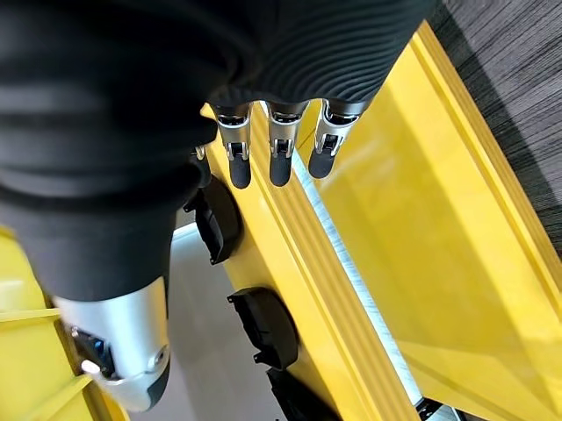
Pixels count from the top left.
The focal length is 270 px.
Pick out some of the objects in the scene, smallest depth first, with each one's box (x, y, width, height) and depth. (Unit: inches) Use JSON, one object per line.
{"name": "black plastic part", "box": [148, 360, 22, 49], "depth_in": 3.2}
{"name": "black plastic part", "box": [308, 149, 27, 30], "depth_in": 6.5}
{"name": "black plastic part", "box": [229, 154, 22, 35], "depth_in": 6.8}
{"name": "black plastic part", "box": [270, 153, 22, 34], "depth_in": 6.9}
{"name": "yellow plastic bin", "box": [316, 23, 246, 398], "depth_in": 20.7}

